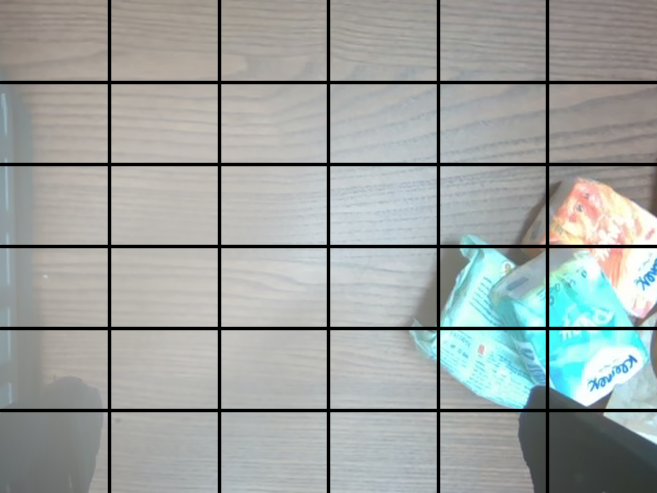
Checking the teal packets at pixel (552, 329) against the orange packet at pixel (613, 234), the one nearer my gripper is the teal packets.
